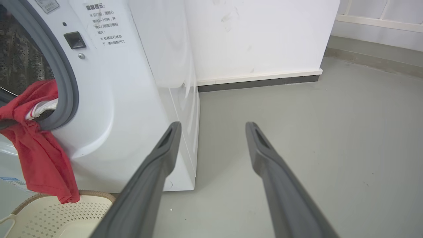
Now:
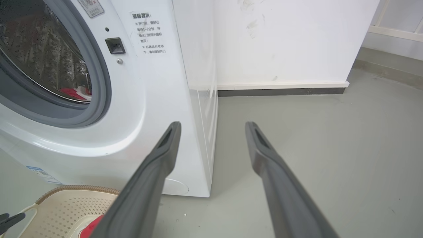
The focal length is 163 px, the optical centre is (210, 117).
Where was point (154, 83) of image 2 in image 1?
[118, 76]
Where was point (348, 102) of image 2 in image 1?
[322, 88]
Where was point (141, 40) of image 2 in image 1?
[98, 32]
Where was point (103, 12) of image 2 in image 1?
[58, 6]
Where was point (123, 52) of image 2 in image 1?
[84, 46]
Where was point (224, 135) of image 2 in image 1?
[207, 129]
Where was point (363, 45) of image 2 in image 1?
[333, 35]
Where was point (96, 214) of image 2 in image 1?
[80, 219]
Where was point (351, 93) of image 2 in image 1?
[325, 79]
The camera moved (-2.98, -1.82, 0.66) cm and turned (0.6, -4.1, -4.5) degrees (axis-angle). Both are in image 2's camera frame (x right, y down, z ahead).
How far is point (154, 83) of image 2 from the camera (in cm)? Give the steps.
Same point in image 1: (118, 76)
Lens distortion: small
Corrected for the turn = (118, 76) rotated by (-0.6, 4.1, 4.5) degrees = (136, 73)
Disparity in x = 136 - 154 = -18 px
Pixels from centre = 136 - 210 = -74 px
Depth = (focal length × move right - pixels from centre × move ahead) / disparity = (163 × (-2.98) - (-74) × 0.66) / (-18) = (-485.74 - (-48.84)) / (-18) = -436.9 / (-18) = 24.3 cm
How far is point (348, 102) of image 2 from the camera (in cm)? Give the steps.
Same point in image 1: (322, 88)
Lens distortion: too large to triangulate
Depth by eye ≈ 81.9 cm
